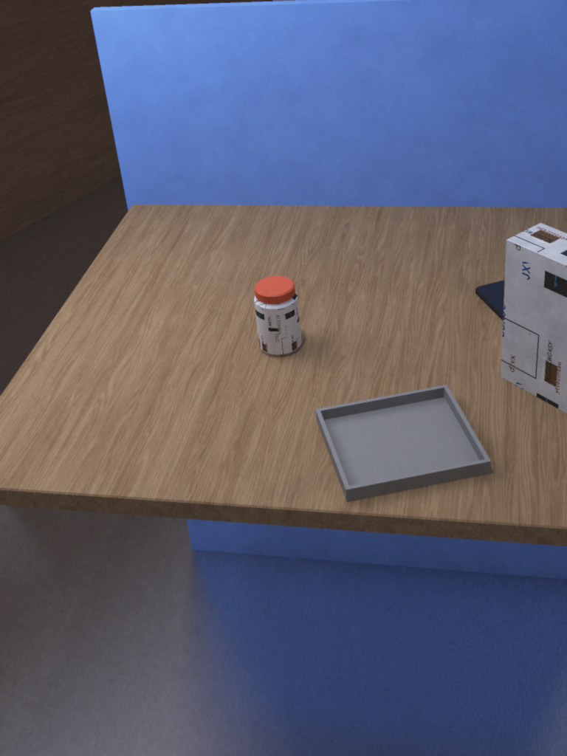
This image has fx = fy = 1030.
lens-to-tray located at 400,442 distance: 1.28 meters
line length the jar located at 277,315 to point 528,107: 0.60 meters
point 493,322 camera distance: 1.50 meters
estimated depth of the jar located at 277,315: 1.43 meters
